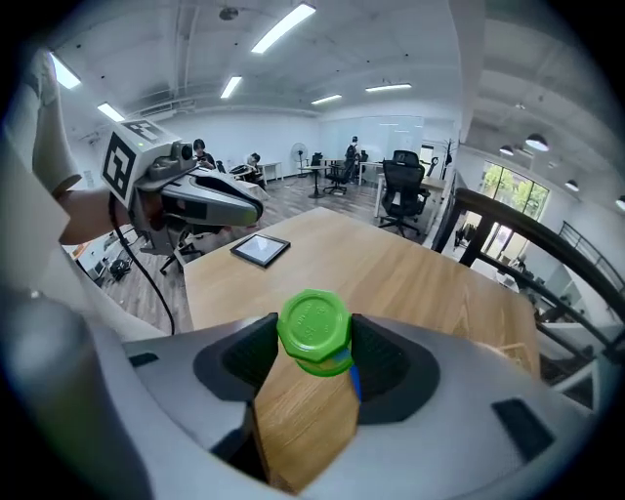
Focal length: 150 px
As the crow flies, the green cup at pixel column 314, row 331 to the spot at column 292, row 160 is 671.0 centimetres.
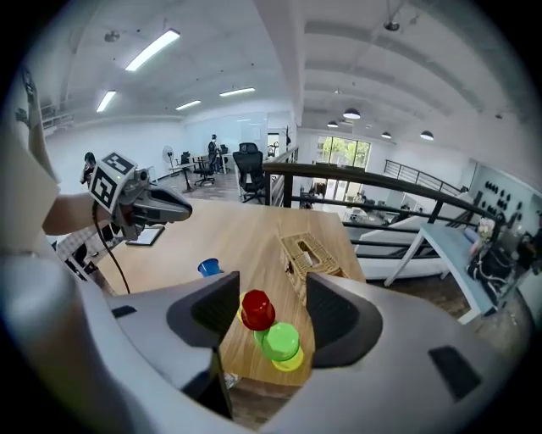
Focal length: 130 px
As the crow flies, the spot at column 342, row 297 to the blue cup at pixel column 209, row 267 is 41.3 centimetres.
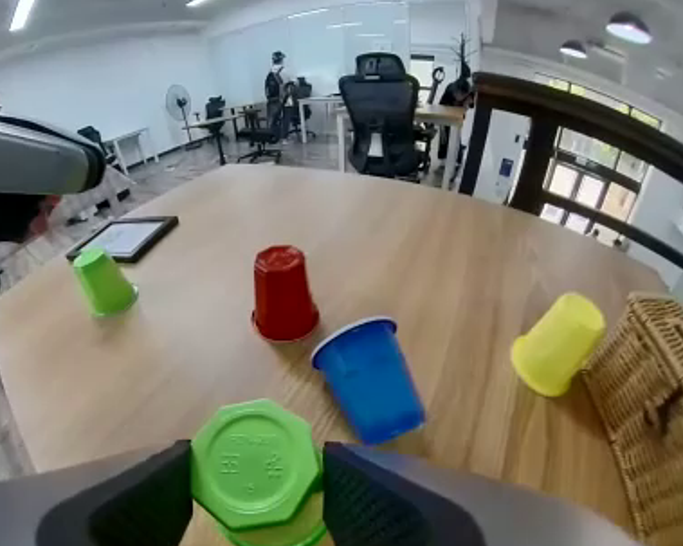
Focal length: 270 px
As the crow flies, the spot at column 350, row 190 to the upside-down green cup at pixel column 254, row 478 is 60.6 centimetres.
